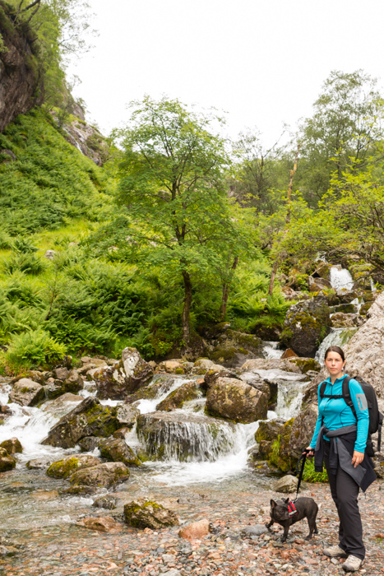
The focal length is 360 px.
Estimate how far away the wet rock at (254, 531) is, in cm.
401.4
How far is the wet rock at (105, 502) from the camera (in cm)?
528.5
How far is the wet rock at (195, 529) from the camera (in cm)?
412.9
